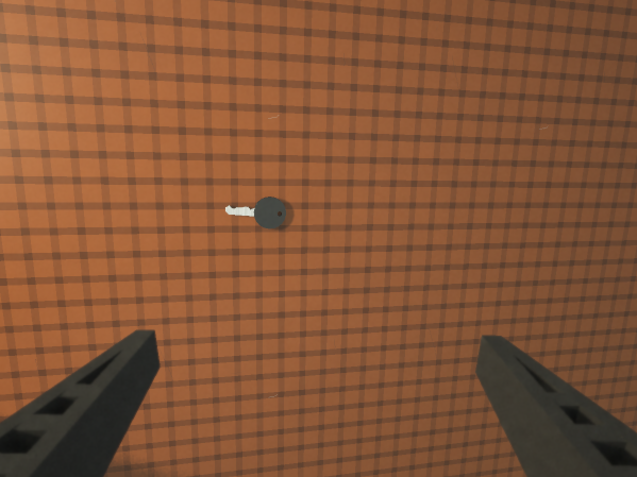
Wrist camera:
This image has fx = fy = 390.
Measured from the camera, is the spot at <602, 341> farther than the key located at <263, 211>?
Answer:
Yep.
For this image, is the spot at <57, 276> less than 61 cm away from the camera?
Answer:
Yep.
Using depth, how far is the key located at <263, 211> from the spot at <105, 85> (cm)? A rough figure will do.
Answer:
15
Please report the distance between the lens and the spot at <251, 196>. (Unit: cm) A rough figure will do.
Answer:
33
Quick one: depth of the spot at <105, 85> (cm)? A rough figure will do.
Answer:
29
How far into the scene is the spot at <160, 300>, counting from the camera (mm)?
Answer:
330
